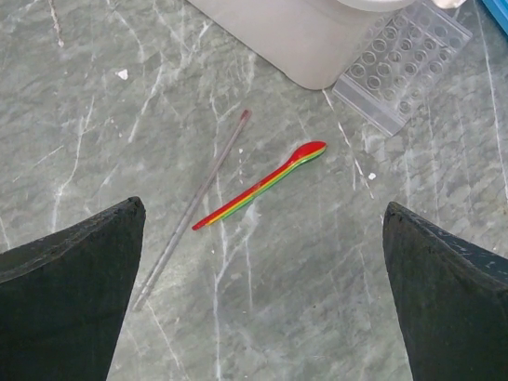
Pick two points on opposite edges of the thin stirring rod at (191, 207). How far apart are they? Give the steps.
Actual span: about 20.3 cm
Edge pixels: (134, 310), (247, 109)
Apparent span = sqrt((247 - 134)^2 + (310 - 109)^2) = 231 px
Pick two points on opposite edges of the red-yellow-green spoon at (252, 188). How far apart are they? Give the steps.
Actual span: about 14.4 cm
Edge pixels: (193, 229), (323, 142)
Apparent span = sqrt((323 - 193)^2 + (229 - 142)^2) = 156 px
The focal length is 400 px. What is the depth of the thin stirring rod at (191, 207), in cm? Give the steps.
Distance = focal length * actual span / apparent span = 400 * 20.3 / 231 = 35.2 cm
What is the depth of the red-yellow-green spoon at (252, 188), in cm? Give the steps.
Distance = focal length * actual span / apparent span = 400 * 14.4 / 156 = 36.9 cm
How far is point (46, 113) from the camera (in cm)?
36.6
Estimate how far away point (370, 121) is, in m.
0.40
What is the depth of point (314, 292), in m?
0.35
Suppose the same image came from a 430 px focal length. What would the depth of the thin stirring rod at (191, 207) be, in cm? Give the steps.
Distance = focal length * actual span / apparent span = 430 * 20.3 / 231 = 37.8 cm
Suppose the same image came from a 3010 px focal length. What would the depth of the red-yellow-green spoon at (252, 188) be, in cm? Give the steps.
Distance = focal length * actual span / apparent span = 3010 * 14.4 / 156 = 277.8 cm
